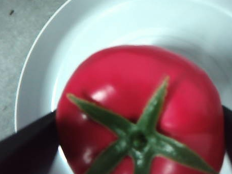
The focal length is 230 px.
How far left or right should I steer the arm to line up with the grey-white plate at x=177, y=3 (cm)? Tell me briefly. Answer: My estimate is 2.4 cm right.
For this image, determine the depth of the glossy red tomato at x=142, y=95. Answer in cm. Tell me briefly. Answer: 9.4 cm, roughly.
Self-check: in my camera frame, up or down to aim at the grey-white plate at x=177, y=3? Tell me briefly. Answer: Go up.
